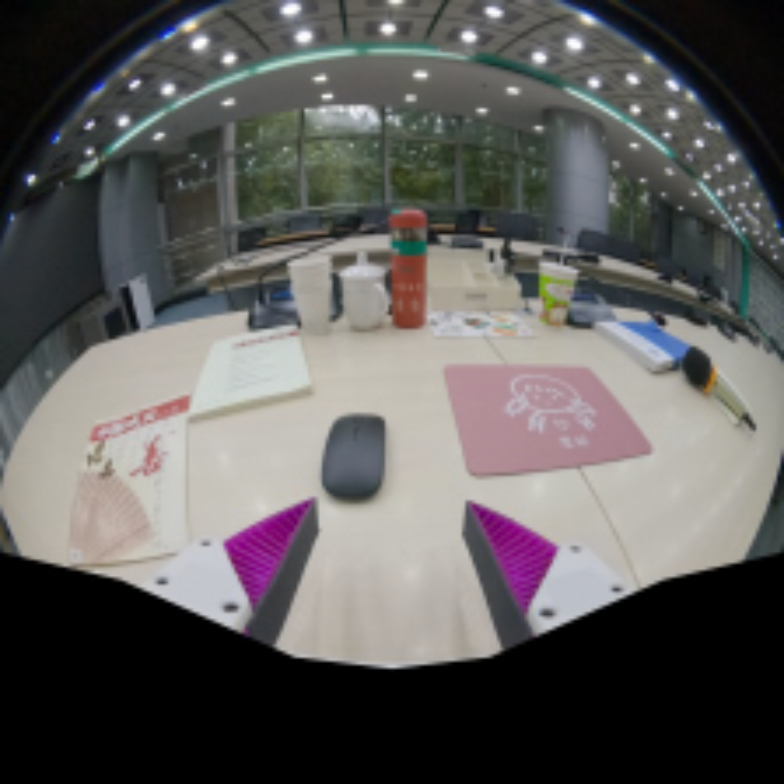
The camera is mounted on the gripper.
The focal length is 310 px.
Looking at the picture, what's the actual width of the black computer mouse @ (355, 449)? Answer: Roughly 2.0 inches
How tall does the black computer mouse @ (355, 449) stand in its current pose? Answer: Roughly 0.9 inches
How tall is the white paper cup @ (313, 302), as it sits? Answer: Roughly 3.7 inches
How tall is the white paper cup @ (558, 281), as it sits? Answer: Roughly 5.2 inches
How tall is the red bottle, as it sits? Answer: Roughly 8.2 inches
